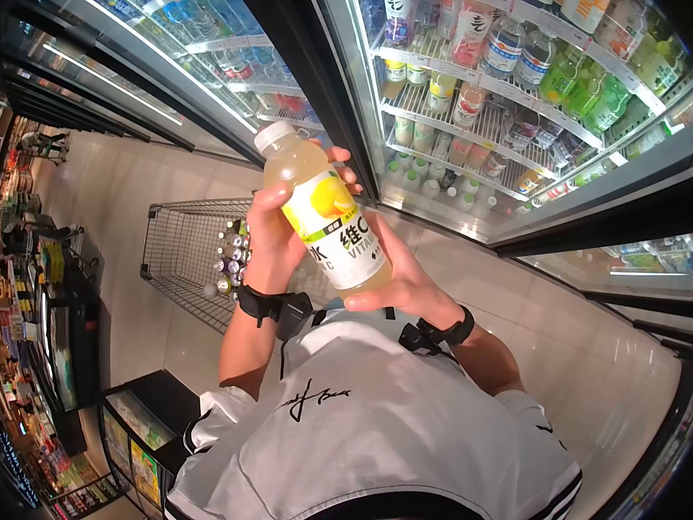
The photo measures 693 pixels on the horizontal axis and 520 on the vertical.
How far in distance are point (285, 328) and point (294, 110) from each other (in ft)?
3.39

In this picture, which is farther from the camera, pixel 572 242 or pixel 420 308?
pixel 572 242

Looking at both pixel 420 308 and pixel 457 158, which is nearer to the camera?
pixel 420 308

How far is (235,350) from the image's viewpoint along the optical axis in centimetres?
33.7

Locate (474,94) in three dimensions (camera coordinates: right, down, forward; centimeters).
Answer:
(32.4, -40.3, 51.0)

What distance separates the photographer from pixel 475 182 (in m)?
1.01

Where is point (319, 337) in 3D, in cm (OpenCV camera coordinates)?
(-4.5, 13.2, 43.6)

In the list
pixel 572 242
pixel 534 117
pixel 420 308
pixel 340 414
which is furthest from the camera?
pixel 572 242

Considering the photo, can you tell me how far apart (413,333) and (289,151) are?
26.6 centimetres

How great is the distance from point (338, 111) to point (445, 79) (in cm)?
32.8

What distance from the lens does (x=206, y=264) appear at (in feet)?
4.05

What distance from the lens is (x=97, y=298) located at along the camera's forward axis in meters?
1.97

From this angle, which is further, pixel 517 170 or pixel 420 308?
pixel 517 170

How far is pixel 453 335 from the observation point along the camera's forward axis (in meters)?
0.30

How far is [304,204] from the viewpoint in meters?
0.23

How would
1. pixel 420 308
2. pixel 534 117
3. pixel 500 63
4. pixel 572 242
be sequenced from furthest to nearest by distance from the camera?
1. pixel 572 242
2. pixel 534 117
3. pixel 500 63
4. pixel 420 308

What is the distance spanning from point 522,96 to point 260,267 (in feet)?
1.97

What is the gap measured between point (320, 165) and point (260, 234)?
3.58 inches

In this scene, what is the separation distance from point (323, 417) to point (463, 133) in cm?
75.1

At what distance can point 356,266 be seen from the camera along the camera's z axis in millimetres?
252

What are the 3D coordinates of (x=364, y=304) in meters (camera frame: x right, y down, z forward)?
(0.018, 0.043, 0.253)

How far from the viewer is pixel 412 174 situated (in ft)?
3.48

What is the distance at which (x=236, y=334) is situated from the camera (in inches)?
13.16
